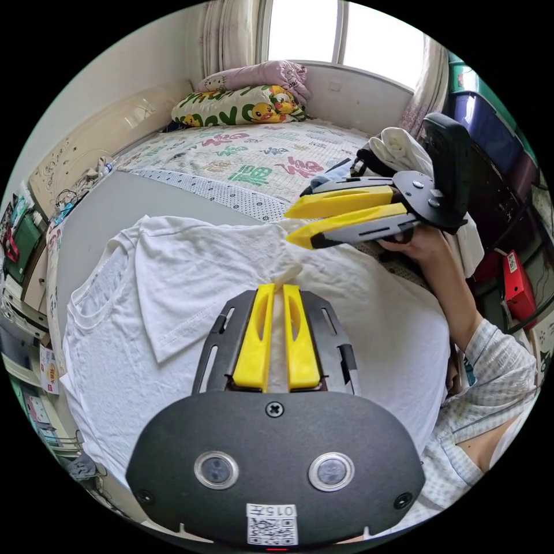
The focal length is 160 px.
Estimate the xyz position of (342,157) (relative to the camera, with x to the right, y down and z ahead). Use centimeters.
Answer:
(33.3, -64.8, 65.0)

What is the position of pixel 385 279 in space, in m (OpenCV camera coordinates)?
(0.223, -0.006, 0.294)

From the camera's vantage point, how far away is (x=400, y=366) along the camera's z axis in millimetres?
221

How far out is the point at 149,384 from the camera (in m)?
0.197

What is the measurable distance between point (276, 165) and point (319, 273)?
0.530m

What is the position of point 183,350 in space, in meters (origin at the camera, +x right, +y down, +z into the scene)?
(-0.160, 0.114, 0.230)

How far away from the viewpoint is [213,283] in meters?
0.287

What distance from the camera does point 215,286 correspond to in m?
0.283

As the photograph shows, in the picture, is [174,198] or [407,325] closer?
[407,325]

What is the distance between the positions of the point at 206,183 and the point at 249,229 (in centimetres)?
32.8

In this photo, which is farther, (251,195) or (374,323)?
(251,195)

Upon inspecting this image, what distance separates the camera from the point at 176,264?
0.305 m

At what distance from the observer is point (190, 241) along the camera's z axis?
0.332 meters

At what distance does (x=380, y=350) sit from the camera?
23.5cm

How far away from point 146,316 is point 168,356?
9.7cm

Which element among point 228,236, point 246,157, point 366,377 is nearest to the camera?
point 366,377

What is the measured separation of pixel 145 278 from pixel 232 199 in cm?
31.3

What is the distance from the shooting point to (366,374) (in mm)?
215

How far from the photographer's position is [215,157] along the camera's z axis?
0.600 metres

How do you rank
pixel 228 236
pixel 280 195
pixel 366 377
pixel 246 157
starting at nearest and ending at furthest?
1. pixel 366 377
2. pixel 228 236
3. pixel 280 195
4. pixel 246 157

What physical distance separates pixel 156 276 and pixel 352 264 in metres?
0.411

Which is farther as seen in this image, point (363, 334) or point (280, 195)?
point (280, 195)

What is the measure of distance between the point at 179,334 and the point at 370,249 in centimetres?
44.5
